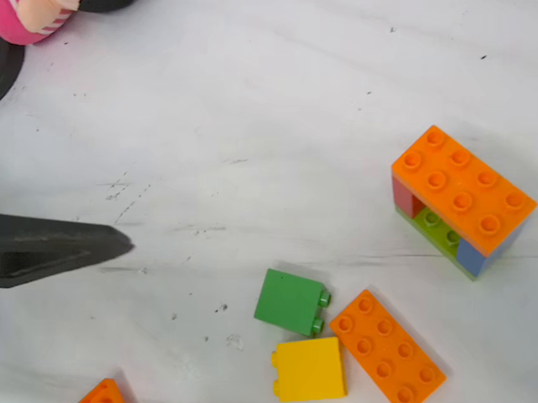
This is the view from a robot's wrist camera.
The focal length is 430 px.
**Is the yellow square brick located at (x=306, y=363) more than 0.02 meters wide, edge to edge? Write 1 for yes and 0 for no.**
1

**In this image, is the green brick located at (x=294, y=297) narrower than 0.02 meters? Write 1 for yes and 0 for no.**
0

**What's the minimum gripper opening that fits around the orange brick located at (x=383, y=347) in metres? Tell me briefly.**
Best guess: 0.031 meters.

